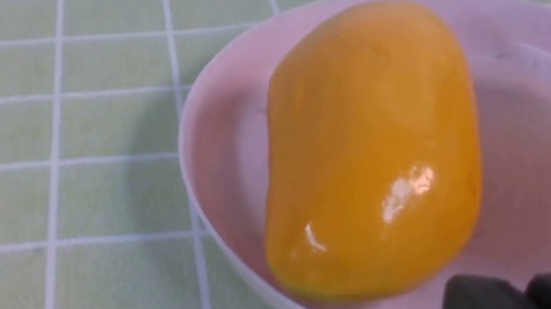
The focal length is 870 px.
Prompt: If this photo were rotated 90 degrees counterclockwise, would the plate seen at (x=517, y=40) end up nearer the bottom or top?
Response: top

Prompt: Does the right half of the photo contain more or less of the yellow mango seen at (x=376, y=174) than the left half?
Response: more

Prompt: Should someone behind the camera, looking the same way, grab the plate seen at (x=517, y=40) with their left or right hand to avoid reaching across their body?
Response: right

